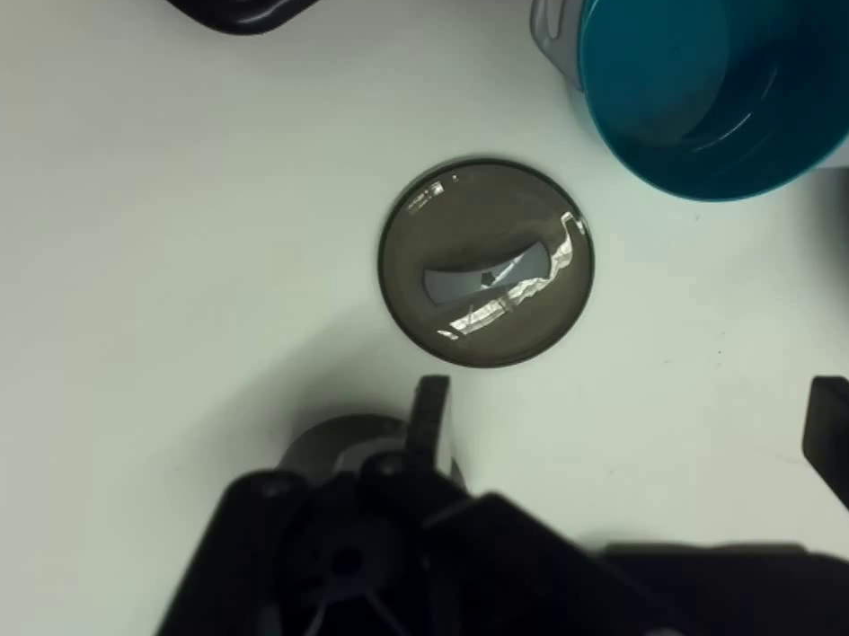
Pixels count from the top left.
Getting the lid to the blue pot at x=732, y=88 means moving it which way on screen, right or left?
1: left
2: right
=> 2
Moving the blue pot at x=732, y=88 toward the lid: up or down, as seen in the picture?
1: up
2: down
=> 2
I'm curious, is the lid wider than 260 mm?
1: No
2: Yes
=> 1
